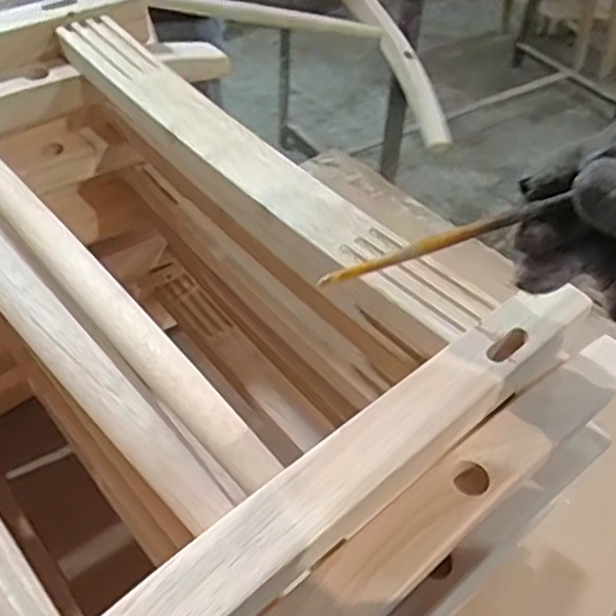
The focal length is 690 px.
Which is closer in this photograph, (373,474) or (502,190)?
(373,474)

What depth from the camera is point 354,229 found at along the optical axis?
0.405 metres

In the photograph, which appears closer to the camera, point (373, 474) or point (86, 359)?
point (373, 474)

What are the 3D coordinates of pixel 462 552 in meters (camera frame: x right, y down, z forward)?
(0.082, 0.130, 0.360)

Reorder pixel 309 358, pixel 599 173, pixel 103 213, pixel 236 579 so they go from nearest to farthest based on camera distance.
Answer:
pixel 599 173 → pixel 236 579 → pixel 309 358 → pixel 103 213

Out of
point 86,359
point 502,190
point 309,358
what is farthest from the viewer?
point 502,190

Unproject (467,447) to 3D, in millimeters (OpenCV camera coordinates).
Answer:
(79, 69, 335)

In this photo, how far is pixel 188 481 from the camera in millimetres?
286

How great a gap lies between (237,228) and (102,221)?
0.183 meters

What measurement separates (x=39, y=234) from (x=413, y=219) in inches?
28.33

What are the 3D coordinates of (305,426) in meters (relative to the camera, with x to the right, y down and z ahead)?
(-0.002, 0.109, 0.632)

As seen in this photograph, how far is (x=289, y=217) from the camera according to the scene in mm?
410

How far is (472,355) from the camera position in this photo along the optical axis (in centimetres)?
33.1

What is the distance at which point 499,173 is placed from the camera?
8.111 feet

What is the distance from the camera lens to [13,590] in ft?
1.626

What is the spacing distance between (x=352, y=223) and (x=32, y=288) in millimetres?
178

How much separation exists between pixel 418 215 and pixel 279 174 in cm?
65.6

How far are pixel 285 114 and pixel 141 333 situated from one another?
2137 mm

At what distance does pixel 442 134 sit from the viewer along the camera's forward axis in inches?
41.85

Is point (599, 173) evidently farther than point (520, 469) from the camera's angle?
No

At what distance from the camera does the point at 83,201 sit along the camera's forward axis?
0.623 metres

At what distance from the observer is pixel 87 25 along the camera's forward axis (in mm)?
542

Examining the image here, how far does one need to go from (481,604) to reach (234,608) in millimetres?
461
